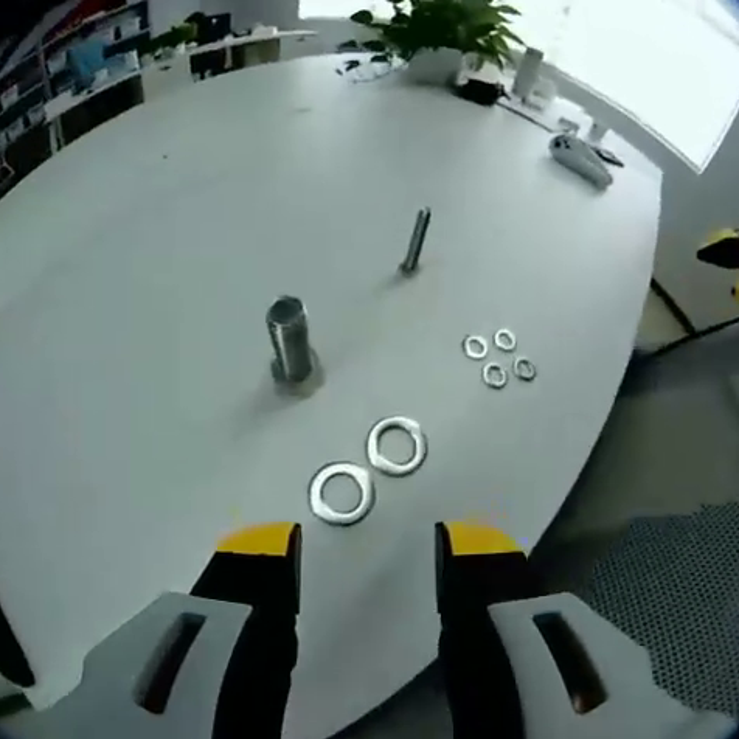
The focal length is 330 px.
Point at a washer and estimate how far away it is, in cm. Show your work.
Pixel: (395, 423)
Edges: (367, 446), (426, 446)
Size in the image = 426 - 367 = 59 px
True size: about 3.5 cm
Depth = focal length * true size / size in the image = 330 * 3.5 / 59 = 19.6 cm
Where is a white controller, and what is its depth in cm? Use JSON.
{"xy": [567, 148], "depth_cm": 40.5}
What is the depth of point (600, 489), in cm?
19.0
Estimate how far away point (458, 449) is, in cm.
19.1
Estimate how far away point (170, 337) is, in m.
0.205
